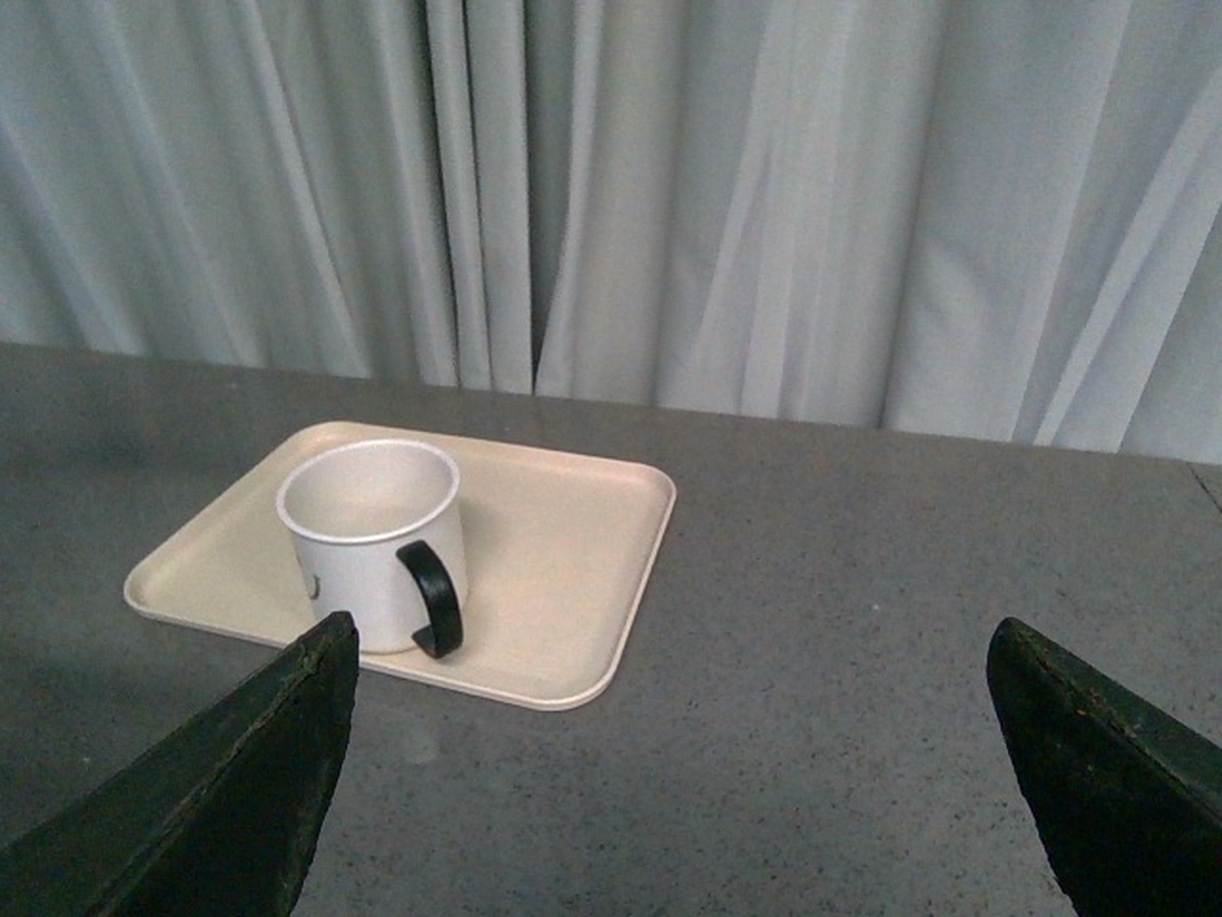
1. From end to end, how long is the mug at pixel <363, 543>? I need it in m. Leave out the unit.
0.120
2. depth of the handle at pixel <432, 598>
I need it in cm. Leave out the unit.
36.8
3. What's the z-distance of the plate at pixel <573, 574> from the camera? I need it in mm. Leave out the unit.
477
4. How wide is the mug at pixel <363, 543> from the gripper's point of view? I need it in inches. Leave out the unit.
3.3
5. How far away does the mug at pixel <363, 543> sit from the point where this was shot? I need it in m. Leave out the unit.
0.375
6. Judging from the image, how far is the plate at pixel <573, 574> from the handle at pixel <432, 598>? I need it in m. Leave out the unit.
0.126
